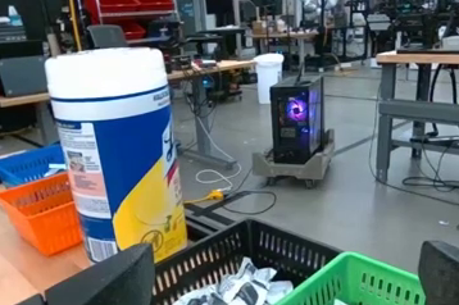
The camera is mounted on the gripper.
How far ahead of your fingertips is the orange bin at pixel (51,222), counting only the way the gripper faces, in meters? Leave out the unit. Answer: 0.304
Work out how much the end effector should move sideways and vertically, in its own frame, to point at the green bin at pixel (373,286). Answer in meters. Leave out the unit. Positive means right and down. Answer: (0.087, 0.127)
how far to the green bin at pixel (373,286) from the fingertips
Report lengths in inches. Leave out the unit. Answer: 9.1
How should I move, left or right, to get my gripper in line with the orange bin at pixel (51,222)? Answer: left
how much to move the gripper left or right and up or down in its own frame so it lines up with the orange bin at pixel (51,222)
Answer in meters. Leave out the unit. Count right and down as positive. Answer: (-0.218, 0.136)
